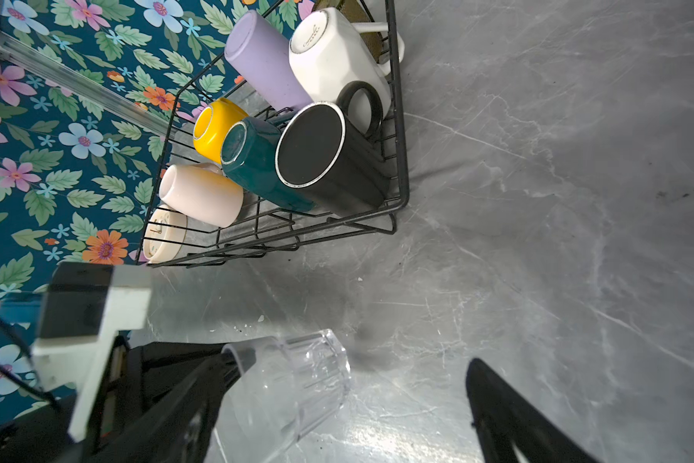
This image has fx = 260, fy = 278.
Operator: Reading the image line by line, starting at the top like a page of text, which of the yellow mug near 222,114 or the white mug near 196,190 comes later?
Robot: the white mug
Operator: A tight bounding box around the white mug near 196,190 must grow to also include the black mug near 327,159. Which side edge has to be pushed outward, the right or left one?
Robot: right
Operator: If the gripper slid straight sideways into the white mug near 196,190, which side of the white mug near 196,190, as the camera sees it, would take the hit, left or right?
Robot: right
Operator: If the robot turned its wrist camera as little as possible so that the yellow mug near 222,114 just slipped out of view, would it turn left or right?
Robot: right
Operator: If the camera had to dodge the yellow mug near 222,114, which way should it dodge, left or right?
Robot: right
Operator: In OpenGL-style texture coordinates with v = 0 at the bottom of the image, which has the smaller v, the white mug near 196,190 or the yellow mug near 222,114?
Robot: the white mug
